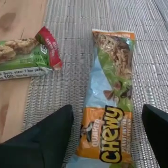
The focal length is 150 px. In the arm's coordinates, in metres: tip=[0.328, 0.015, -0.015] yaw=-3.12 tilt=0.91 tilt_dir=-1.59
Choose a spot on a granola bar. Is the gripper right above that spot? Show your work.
Granola bar: at (110, 112)
Where the gripper would land: (107, 110)
Gap right in the image ≈ -0.002 m
Gap up in the image ≈ -0.008 m
Image right, in the arm's axes = (cos(yaw), sin(yaw)) = (cos(-3.12), sin(-3.12)) = (-1.000, -0.022)
Image up, in the arm's axes = (-sin(yaw), cos(yaw)) = (0.022, -1.000)
Move = gap right · image right + gap up · image up = -0.002 · (-1.000, -0.022) + (-0.008) · (0.022, -1.000) = (0.002, 0.008) m
Target = tip + move = (0.328, 0.015) + (0.002, 0.008) = (0.330, 0.023) m
Length of the move = √(0.002² + 0.008²) = 0.008 m
Lined up (within 0.02 m)? 0.008 < 0.02, so yes
